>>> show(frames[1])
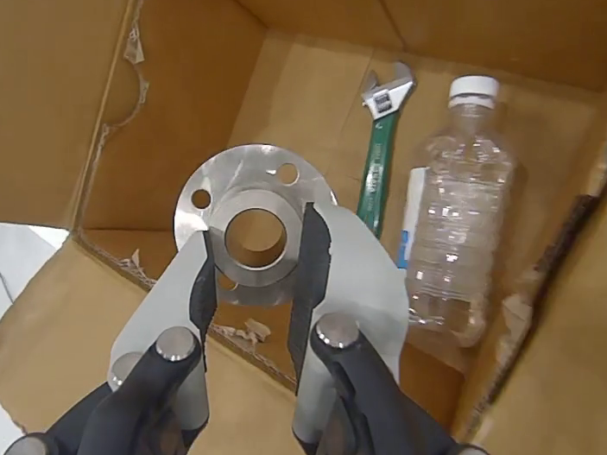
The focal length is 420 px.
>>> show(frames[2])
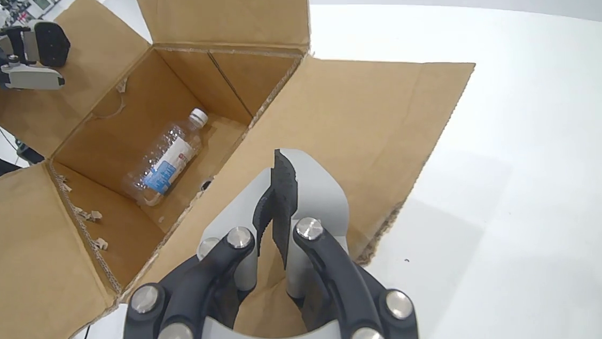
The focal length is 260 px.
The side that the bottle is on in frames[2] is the left.
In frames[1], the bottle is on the right.
